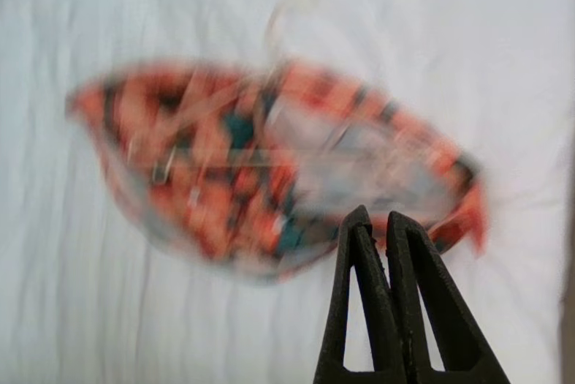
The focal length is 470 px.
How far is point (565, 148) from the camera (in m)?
0.631
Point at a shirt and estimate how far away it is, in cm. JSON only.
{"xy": [208, 170], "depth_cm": 61.2}
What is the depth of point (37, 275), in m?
0.665
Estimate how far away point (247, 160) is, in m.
0.599
